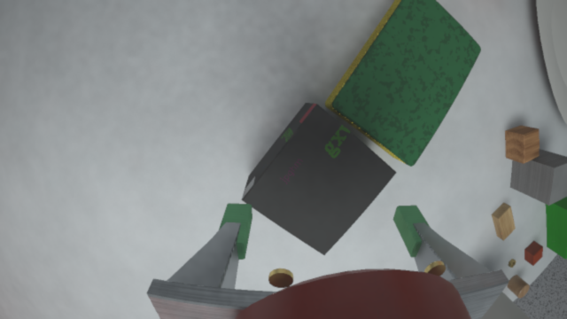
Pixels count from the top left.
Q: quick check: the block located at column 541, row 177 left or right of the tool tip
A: right
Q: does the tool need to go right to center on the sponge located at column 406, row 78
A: yes
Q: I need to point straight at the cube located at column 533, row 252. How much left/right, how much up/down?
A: right: 280 mm, down: 126 mm
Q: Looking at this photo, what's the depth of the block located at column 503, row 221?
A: 201 mm
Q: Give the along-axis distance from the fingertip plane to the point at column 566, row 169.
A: 47 mm
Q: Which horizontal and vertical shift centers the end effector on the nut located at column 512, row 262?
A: right: 252 mm, down: 141 mm
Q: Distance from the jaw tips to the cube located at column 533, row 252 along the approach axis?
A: 62 mm
